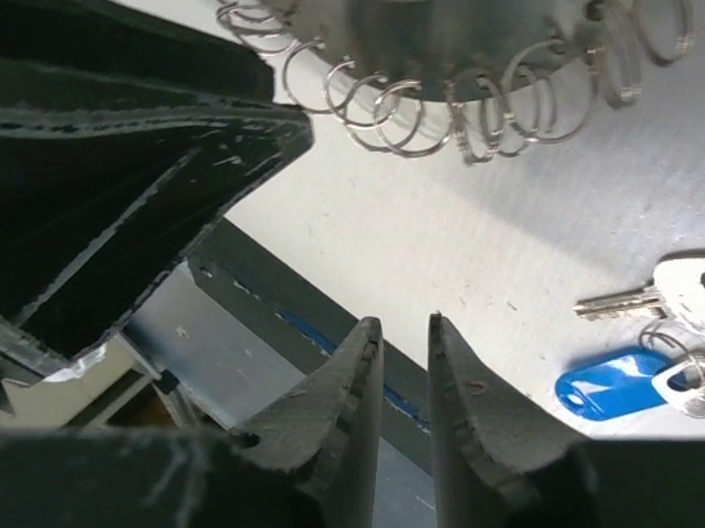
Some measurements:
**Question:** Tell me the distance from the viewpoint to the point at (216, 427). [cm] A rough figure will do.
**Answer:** About 86 centimetres.

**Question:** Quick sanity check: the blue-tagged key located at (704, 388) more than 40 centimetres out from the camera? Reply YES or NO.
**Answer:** NO.

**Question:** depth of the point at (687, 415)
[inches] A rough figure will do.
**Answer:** About 7 inches.

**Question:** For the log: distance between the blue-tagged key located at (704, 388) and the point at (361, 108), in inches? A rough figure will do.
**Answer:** About 5 inches.

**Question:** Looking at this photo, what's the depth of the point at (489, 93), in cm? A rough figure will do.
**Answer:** About 14 centimetres.

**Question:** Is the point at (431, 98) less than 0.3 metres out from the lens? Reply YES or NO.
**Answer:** YES.

